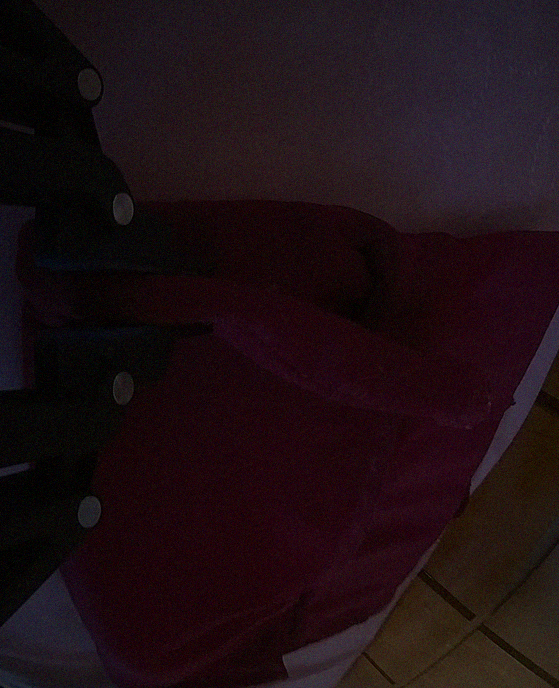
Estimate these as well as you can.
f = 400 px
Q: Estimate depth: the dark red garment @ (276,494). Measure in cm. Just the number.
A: 19.4
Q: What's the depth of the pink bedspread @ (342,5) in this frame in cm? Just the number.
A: 12.1
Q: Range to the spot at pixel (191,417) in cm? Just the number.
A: 15.8
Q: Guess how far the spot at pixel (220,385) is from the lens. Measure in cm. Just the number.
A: 15.7
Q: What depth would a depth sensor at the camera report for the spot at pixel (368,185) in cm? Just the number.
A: 17.2
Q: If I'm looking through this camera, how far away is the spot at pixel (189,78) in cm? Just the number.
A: 11.3
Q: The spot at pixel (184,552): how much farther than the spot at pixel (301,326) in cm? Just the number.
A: 6.6
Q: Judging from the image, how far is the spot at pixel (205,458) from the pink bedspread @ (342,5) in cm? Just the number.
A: 20.4
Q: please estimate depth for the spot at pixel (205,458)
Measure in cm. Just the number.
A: 16.8
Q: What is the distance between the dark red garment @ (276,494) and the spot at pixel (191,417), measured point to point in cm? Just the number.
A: 6.8
